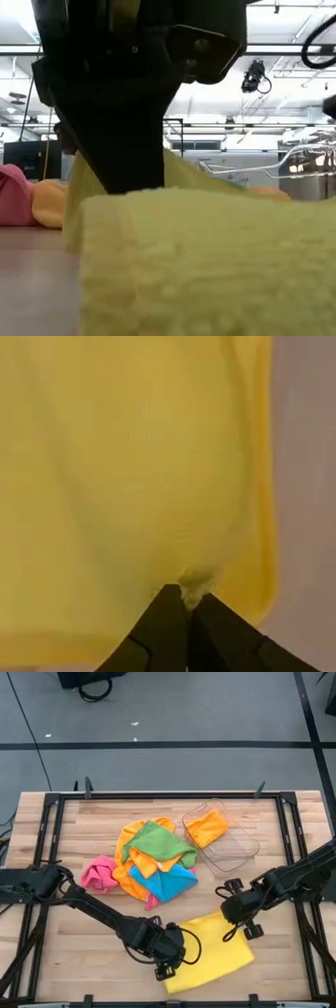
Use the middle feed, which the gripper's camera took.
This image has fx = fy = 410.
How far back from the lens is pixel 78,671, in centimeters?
15.5 cm

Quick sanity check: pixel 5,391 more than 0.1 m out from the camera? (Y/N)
Y

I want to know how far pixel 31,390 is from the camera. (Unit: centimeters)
14.9 cm

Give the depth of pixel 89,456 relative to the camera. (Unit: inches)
5.8 in

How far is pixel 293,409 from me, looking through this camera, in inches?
6.7 in

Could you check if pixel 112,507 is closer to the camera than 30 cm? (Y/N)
Y

